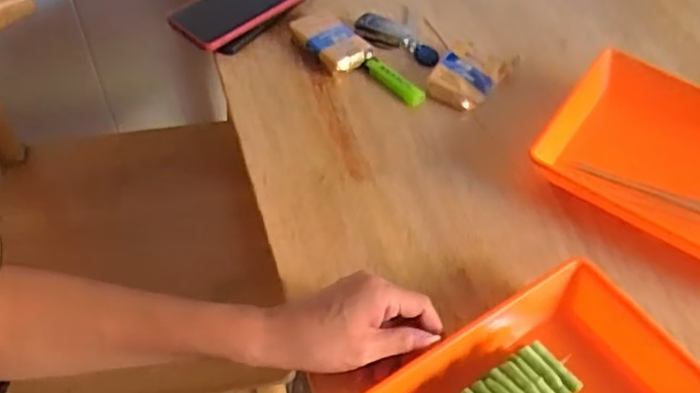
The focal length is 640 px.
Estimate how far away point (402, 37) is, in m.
0.69
